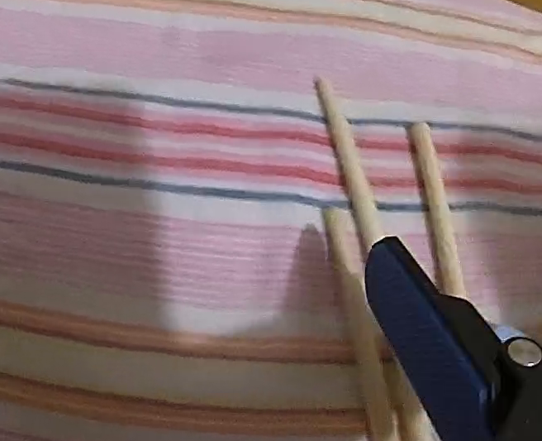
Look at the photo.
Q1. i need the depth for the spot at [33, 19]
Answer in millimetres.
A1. 156 mm.

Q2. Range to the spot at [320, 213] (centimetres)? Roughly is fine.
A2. 15 cm.

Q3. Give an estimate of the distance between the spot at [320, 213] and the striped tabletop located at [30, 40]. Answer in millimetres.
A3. 112 mm.

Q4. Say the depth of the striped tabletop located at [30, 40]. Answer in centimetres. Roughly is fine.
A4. 15 cm.

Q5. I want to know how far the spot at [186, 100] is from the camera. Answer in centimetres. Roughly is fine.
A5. 16 cm.

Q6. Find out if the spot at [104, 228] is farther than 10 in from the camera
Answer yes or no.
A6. No.

